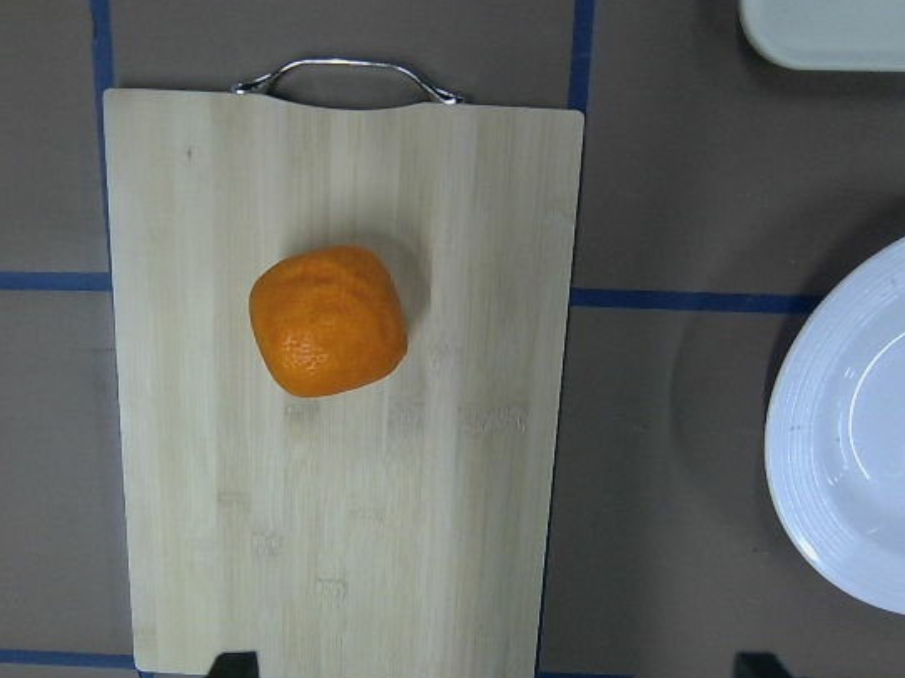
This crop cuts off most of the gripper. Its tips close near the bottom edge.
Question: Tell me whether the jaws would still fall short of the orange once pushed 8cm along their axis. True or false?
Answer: true

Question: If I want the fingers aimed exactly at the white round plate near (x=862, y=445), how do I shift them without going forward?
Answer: right 22.5cm, up 0.0cm

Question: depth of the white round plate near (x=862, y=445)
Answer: 42.9cm

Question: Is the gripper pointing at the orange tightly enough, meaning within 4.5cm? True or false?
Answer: false

